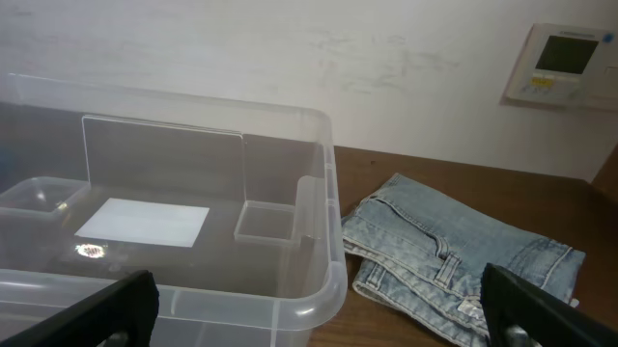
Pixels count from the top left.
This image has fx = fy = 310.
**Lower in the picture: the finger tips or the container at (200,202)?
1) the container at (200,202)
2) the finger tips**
2

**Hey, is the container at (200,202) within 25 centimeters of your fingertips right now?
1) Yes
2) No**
2

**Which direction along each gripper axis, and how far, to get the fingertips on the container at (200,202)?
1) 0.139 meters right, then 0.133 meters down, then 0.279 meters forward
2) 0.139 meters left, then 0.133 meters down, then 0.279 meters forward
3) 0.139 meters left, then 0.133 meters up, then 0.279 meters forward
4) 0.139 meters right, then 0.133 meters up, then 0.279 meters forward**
2

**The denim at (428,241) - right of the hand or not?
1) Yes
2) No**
1

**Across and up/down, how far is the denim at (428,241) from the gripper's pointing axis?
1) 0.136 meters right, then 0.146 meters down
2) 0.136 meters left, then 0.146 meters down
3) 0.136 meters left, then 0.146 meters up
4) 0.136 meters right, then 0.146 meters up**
1

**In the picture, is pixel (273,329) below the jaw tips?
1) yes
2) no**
1

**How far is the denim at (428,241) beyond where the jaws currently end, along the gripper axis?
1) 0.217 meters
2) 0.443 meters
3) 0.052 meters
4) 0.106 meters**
1

